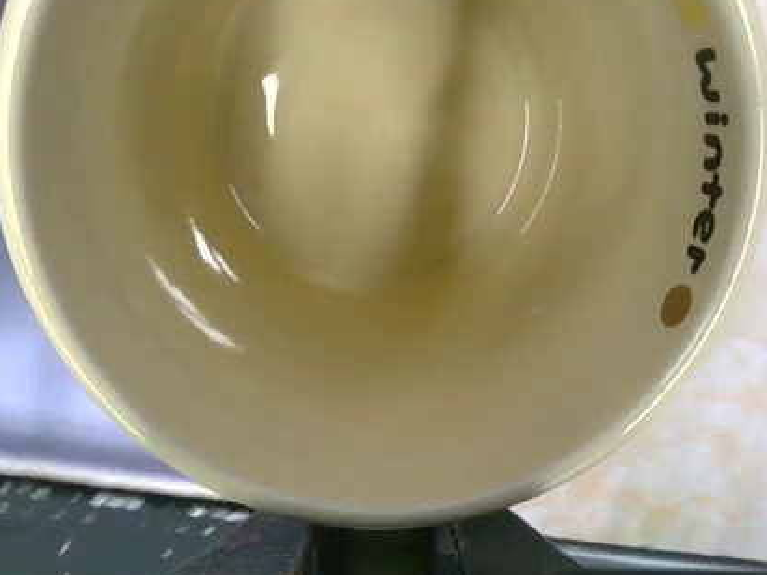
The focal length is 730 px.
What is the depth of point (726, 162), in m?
0.089
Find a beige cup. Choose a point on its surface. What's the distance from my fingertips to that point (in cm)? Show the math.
Where the fingertips would meet: at (394, 453), depth ≈ 14.9 cm
Beige cup: at (419, 356), depth ≈ 12.6 cm
Ahead = object depth − fingertip depth = 12.6 − 14.9 = -2.3 cm
Right of the fingertips ≈ 0.5 cm
Down from the fingertips ≈ -2.0 cm
Distance = √(ahead² + right² + down²) = √((-2.3)² + 0.5² + (-2.0)²) = 3.1 cm
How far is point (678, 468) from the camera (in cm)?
30.5
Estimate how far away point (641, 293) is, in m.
0.101
